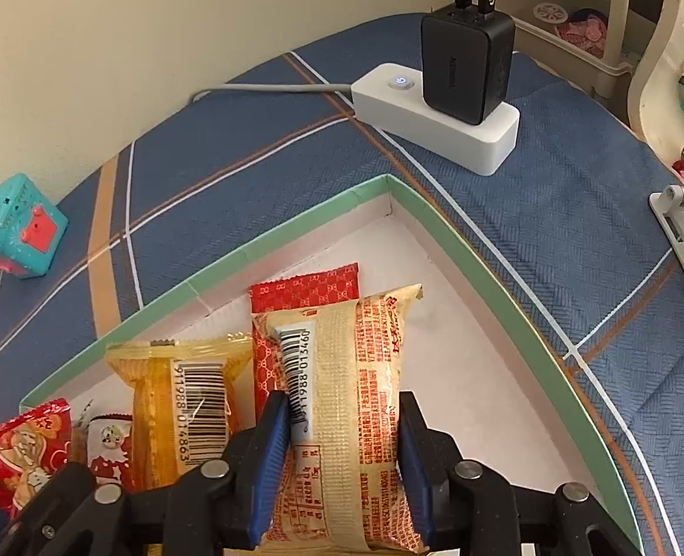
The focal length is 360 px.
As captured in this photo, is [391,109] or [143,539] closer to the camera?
[143,539]

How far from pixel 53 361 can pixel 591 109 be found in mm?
484

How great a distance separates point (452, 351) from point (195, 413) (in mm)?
117

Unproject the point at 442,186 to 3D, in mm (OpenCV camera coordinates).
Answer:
(62, -57, 214)

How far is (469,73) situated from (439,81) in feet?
0.07

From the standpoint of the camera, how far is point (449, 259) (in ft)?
0.57

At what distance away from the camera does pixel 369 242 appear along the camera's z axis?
7.98 inches

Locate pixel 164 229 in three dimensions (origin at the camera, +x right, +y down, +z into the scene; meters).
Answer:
(-0.131, -0.038, 0.244)

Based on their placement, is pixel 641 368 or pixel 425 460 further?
pixel 641 368

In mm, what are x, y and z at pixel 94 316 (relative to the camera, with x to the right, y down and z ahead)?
(-183, 25, 222)

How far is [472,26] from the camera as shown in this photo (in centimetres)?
14.4

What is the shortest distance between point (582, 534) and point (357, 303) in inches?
3.74

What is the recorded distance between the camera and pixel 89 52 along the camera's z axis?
0.801 feet

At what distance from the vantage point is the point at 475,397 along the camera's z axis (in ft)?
0.49

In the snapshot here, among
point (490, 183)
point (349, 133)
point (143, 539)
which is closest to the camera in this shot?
point (143, 539)

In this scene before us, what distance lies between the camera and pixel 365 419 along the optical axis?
0.325ft

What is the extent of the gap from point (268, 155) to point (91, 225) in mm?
184

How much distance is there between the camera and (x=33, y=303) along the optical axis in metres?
0.26

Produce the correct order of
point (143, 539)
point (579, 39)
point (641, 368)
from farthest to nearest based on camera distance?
point (579, 39), point (641, 368), point (143, 539)

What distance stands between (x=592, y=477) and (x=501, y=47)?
21.2 cm

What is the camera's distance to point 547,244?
0.18m

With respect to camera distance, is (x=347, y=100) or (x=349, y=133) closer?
(x=349, y=133)

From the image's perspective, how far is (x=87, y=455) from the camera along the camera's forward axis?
5.74 inches
